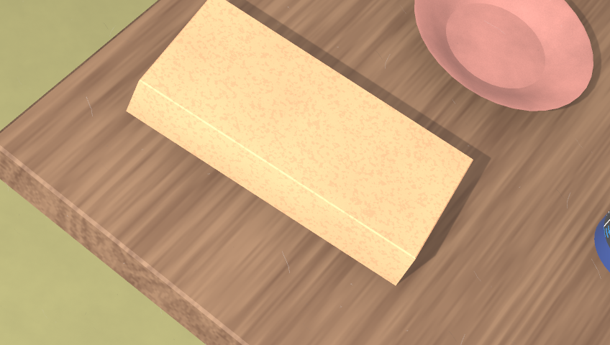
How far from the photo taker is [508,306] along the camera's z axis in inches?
43.24

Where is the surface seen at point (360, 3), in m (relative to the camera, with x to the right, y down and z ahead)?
(0.043, -0.130, 1.220)

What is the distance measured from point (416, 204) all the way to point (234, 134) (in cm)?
13.3

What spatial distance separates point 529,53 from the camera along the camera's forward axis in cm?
124.7

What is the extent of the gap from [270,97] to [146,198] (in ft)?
0.371

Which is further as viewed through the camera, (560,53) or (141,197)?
(560,53)

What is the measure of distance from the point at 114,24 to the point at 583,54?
113.2 cm

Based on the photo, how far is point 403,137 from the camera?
110.6cm

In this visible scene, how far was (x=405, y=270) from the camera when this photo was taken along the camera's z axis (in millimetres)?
1060

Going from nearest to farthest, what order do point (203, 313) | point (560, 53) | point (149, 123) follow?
point (203, 313) < point (149, 123) < point (560, 53)

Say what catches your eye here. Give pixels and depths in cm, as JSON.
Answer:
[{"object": "box", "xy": [301, 137], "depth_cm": 107.4}]

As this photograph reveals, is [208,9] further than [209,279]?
Yes

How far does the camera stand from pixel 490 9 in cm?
126.0

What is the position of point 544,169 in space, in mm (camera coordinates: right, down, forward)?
(178, -2, 1185)

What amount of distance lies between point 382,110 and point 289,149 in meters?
0.086

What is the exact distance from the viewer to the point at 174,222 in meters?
1.043

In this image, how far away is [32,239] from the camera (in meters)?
2.008

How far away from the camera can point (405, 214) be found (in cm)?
106.6
